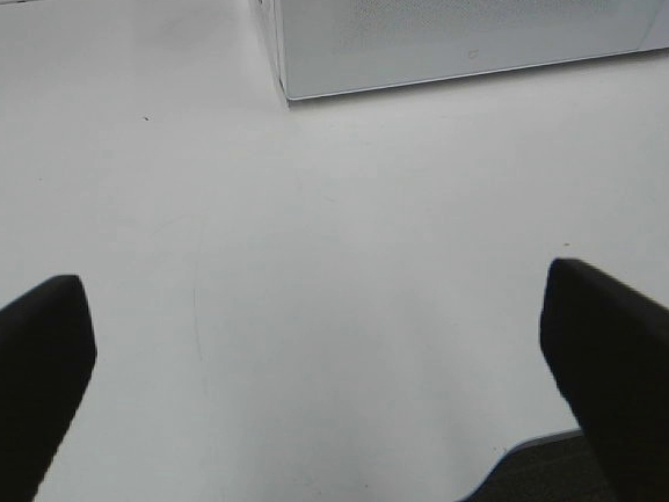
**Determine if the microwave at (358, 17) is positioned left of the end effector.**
No.

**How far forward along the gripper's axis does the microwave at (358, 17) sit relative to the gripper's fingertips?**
About 40.0 cm.

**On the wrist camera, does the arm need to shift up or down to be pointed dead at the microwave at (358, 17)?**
Up.

